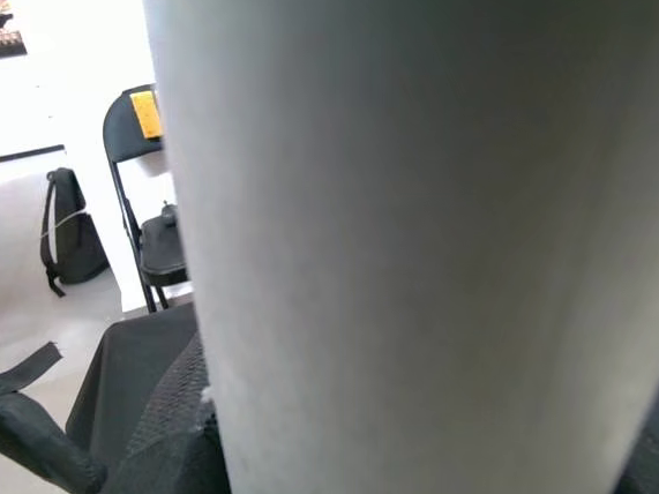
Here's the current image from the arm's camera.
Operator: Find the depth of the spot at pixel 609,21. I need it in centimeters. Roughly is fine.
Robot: From the viewpoint of this photo, the spot at pixel 609,21 is 4cm away.
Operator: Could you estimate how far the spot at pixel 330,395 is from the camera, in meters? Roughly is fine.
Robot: From the viewpoint of this photo, the spot at pixel 330,395 is 0.06m away.
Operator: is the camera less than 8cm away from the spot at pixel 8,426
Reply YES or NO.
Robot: NO
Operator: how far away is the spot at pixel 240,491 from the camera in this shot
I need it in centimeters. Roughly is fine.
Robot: The spot at pixel 240,491 is at a depth of 7cm.
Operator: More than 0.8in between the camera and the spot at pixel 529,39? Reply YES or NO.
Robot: YES
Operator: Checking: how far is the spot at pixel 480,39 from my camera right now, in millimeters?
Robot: The z-distance from the camera to the spot at pixel 480,39 is 39mm.
